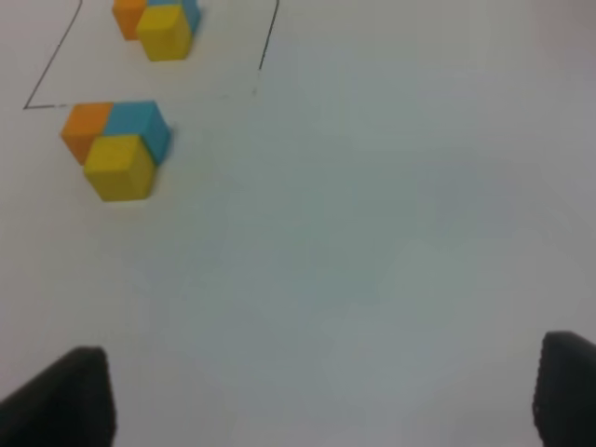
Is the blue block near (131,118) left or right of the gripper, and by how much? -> Maybe 14 centimetres to the left.
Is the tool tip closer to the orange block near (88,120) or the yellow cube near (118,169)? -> The yellow cube is nearer.
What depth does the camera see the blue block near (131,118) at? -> It's about 47 centimetres away.
